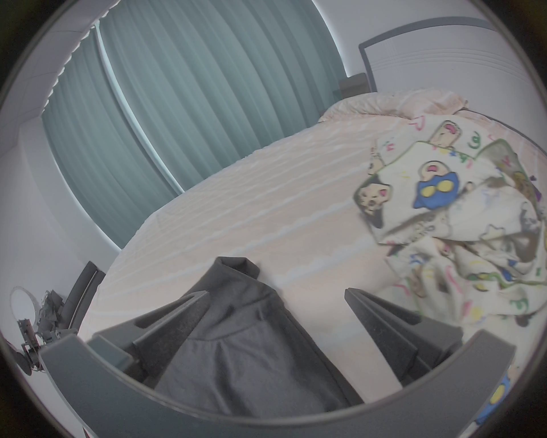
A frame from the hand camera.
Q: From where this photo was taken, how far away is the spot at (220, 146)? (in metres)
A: I'd say 1.118 metres.
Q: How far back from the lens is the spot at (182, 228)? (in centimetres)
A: The depth is 42.7 centimetres.
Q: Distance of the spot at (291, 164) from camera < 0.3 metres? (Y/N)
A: N
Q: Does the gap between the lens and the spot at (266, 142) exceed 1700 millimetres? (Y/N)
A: N
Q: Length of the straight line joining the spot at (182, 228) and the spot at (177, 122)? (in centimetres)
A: My estimate is 107.8 centimetres.
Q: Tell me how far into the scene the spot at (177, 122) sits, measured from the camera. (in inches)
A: 36.9 inches.
